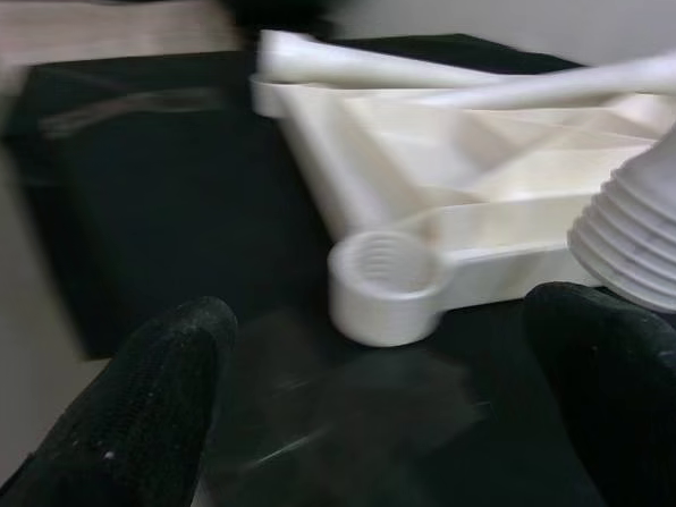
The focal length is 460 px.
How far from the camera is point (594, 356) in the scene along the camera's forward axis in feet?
0.25

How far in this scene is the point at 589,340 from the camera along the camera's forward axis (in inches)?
3.03

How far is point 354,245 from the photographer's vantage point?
244mm

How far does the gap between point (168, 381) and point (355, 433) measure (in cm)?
17.7

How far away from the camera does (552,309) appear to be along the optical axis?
9.0 cm

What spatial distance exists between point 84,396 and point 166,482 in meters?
0.02

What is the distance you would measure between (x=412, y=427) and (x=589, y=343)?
171 mm

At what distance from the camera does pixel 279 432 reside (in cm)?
22.6

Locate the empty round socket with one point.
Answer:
[382,276]

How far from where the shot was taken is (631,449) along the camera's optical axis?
0.07 m

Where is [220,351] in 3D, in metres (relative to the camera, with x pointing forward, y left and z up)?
(0.089, 0.022, -0.019)

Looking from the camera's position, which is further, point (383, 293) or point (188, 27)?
point (188, 27)

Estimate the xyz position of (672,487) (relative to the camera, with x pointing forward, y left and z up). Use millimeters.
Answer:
(60, -45, -31)

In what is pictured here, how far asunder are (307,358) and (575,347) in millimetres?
192

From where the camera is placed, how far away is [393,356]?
0.855 feet

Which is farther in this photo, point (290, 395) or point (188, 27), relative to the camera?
point (188, 27)

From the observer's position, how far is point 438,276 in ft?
0.78

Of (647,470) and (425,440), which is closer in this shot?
(647,470)
